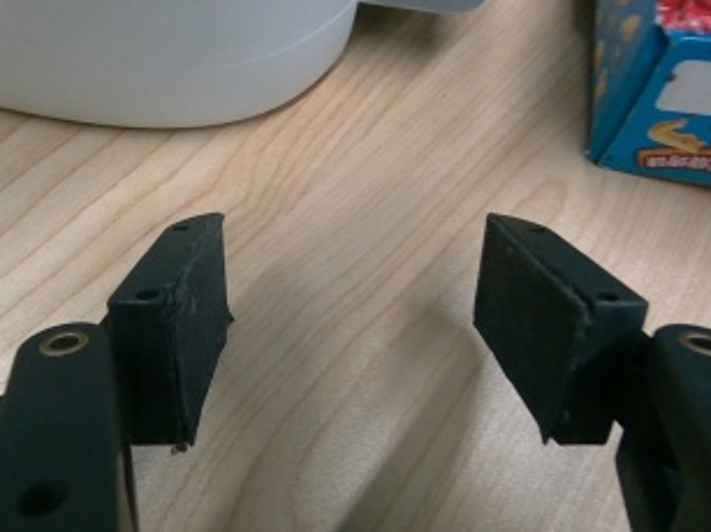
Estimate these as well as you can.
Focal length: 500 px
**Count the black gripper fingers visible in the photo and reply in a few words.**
Two gripper fingers

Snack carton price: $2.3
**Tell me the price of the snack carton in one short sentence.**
The snack carton costs $2.3.

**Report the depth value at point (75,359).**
approx. 6.3 centimeters

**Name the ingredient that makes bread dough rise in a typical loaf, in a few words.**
Yeast

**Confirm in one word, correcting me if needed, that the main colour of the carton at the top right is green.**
Blue

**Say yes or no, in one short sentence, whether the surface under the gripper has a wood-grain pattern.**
Yes, the surface has a wood-grain pattern.

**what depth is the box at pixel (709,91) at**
approx. 11.7 centimeters

